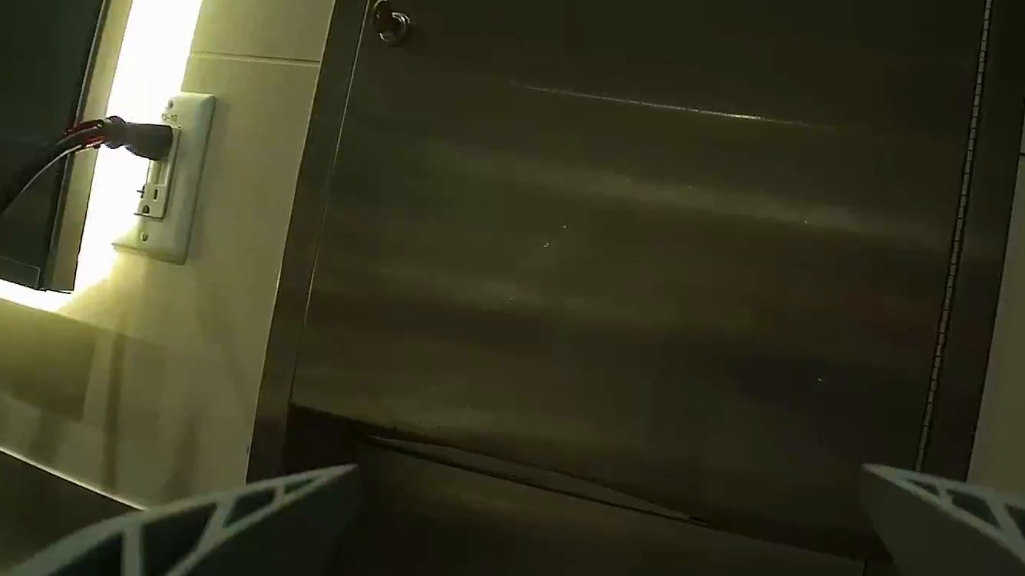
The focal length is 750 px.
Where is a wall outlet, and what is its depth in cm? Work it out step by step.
Pixel: (166, 200)
Edges: (148, 255), (189, 93)
Size in the image = sqrt((189 - 148)^2 + (255 - 93)^2) = 167 px
True size ≈ 11.9 cm
Distance = focal length * true size / size in the image = 750 * 11.9 / 167 = 53.4 cm
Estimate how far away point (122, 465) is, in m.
0.510
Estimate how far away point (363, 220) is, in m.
0.474
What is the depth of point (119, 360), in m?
0.514
